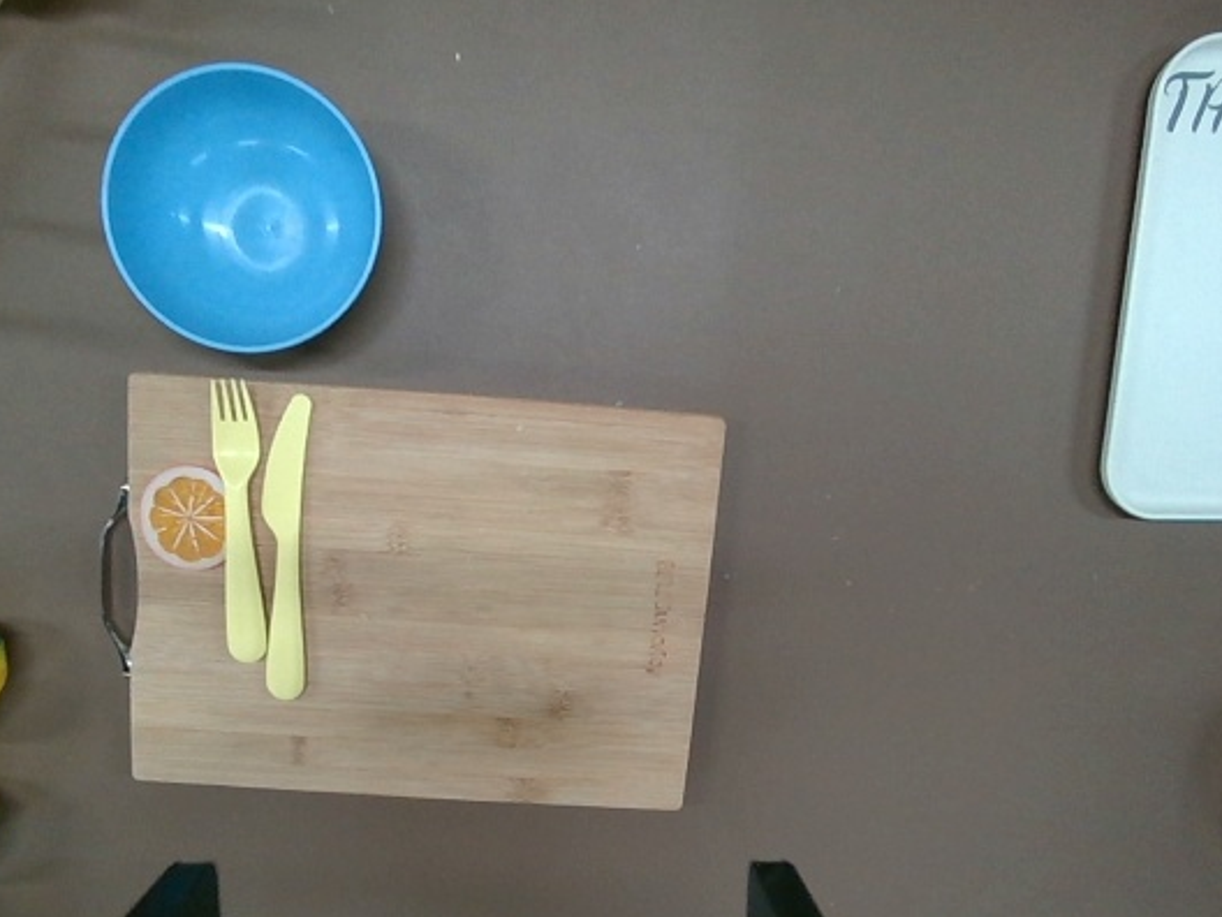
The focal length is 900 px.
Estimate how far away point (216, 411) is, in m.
0.484
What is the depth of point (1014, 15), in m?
0.484
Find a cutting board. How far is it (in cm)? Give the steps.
Location: (505, 554)
Endpoints: (138, 576), (704, 615)
Apparent span = sqrt((704 - 138)**2 + (615 - 576)**2) = 567 px
Actual span ~ 32.2 cm
Distance = focal length * actual span / apparent span = 900 * 32.2 / 567 = 51.1 cm
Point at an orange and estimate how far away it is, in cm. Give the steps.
Location: (181, 508)
Endpoints: (182, 466), (182, 566)
Apparent span = 566 - 466 = 100 px
Actual span ~ 5.5 cm
Distance = focal length * actual span / apparent span = 900 * 5.5 / 100 = 49.5 cm
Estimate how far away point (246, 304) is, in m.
0.473
